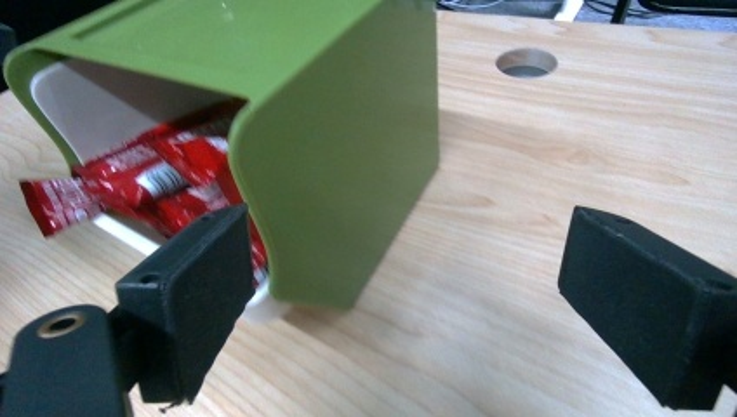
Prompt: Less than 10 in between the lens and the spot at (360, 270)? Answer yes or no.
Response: yes

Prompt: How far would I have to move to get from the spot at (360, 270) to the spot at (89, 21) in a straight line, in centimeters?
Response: 17.2

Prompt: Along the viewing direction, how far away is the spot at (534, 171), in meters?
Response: 0.242

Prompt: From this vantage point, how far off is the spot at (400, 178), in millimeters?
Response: 202

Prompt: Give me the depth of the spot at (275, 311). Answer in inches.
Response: 5.8

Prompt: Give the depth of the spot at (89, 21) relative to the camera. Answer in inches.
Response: 6.8

